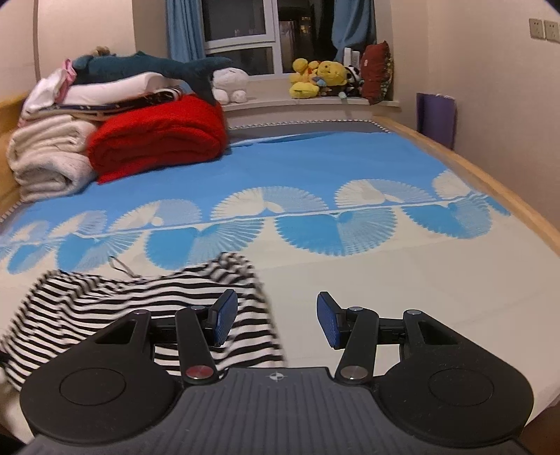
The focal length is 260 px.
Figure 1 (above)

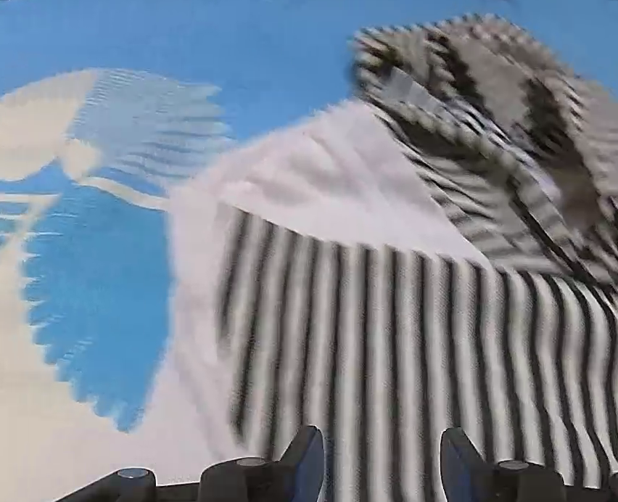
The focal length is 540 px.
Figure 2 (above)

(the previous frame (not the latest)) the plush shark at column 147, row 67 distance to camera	86.7 cm
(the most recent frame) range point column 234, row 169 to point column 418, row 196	12.4 cm
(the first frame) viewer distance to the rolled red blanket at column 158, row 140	86.0 cm
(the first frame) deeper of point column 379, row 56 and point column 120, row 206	point column 379, row 56
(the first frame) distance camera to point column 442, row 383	4.6 cm
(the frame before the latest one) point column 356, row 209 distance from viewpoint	58.8 cm
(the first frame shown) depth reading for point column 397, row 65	115.6 cm
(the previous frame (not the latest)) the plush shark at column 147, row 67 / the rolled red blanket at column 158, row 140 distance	40.5 cm
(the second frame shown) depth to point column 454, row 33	48.4 cm
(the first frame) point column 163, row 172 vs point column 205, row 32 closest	point column 163, row 172
